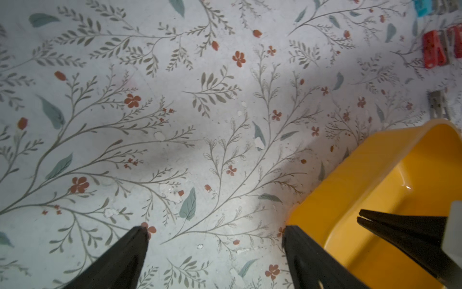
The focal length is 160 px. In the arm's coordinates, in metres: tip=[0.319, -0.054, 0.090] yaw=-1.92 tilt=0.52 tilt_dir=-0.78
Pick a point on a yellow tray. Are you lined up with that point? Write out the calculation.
Yellow tray: at (400, 174)
Where the gripper would land: (204, 189)
Gap right in the image ≈ 0.328 m
Gap up in the image ≈ 0.000 m
Image right, in the arm's axes = (cos(yaw), sin(yaw)) = (cos(-1.92), sin(-1.92)) = (-0.342, -0.940)
Image up, in the arm's axes = (-sin(yaw), cos(yaw)) = (0.940, -0.342)
Move = gap right × image right + gap up × image up = 0.328 × (-0.342, -0.940) + 0.000 × (0.940, -0.342) = (-0.112, -0.308) m
Goal = tip + move = (0.319, -0.054) + (-0.112, -0.308) = (0.207, -0.362) m
Distance to move = √((-0.112)² + (-0.308)²) = 0.328 m
Lined up (within 0.02 m)? 0.328 ≥ 0.02, so no
